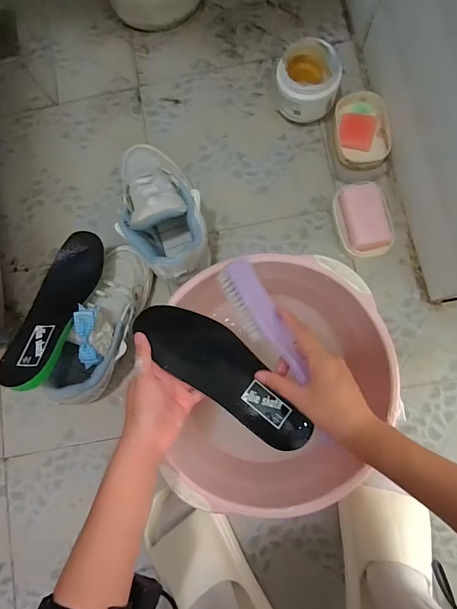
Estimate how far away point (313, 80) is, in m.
0.54
